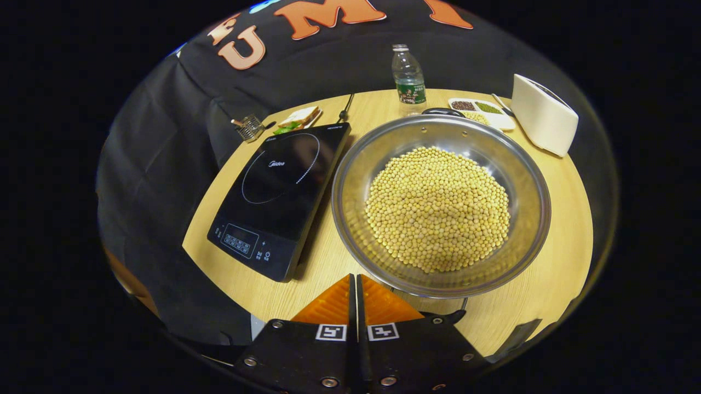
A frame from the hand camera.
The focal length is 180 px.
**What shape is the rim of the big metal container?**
Round, like a circle

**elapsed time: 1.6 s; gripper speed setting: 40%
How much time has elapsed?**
The elapsed time is 1.6 s.

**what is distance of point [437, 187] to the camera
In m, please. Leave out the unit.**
0.218

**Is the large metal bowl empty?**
No, it isn't.

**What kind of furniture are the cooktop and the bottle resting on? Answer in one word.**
Table

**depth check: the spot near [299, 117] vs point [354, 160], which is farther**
spot near [299, 117]

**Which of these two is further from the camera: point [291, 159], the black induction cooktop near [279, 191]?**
point [291, 159]

